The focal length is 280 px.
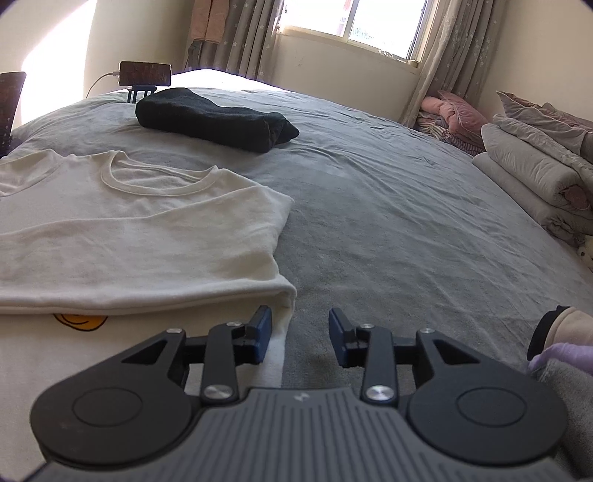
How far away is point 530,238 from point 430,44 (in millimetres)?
2218

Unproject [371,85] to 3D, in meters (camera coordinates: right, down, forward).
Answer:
(0.627, -1.403, 2.040)

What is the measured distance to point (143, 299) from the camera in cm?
14.7

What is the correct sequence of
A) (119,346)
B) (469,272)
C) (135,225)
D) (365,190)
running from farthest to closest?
1. (365,190)
2. (469,272)
3. (135,225)
4. (119,346)

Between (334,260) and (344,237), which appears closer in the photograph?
(334,260)

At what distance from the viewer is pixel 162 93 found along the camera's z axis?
1.454 feet

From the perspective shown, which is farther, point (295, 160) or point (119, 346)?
point (295, 160)

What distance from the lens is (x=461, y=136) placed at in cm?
157.2

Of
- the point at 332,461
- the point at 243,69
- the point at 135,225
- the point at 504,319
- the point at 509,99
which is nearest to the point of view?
the point at 332,461

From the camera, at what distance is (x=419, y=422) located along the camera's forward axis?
44 mm

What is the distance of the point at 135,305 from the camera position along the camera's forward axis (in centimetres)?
14.3

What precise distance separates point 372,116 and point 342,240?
119.2cm

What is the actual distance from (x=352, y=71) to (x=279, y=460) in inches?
99.65

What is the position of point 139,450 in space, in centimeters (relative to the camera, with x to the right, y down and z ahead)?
(-3.0, 3.8, 3.4)

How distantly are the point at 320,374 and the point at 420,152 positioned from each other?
87.3 centimetres

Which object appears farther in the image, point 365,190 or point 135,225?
point 365,190

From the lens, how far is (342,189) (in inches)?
14.62

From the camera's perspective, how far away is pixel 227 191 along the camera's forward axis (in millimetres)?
283

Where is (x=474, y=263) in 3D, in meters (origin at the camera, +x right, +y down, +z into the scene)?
(0.233, 0.022, 0.313)

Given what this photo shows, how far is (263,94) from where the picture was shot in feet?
3.169

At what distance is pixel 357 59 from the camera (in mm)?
1934

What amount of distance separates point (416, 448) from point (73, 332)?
176 mm

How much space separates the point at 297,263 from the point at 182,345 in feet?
0.503
